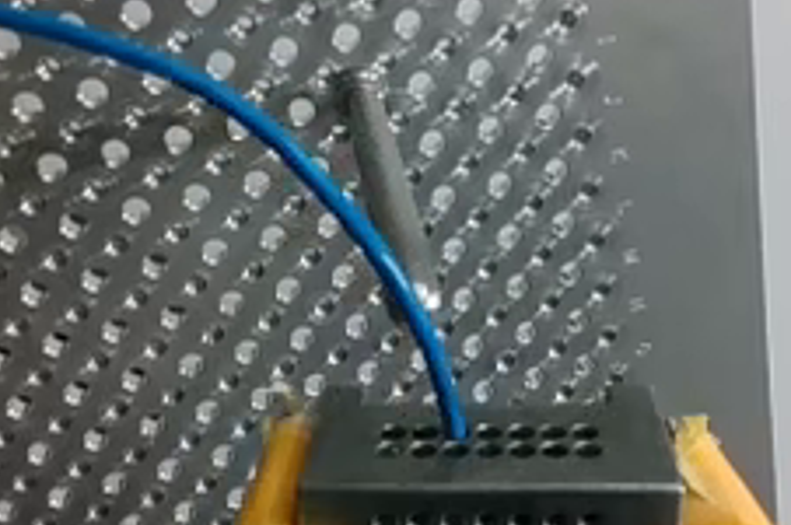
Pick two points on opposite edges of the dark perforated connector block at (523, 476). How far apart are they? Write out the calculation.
Physical span ≈ 4.0 cm
Endpoints: (306, 476), (677, 476)
Apparent span = 677 − 306 = 371 px
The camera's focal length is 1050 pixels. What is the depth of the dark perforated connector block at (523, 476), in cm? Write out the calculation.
Depth = focal length × physical span / apparent span = 1050 × 4.0 / 371 = 11.3 cm
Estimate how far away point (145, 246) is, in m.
0.352
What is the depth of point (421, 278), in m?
0.205
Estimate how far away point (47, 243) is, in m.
0.347
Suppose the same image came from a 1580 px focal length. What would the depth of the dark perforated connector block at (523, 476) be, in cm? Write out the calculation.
Depth = focal length × physical span / apparent span = 1580 × 4.0 / 371 = 17.0 cm
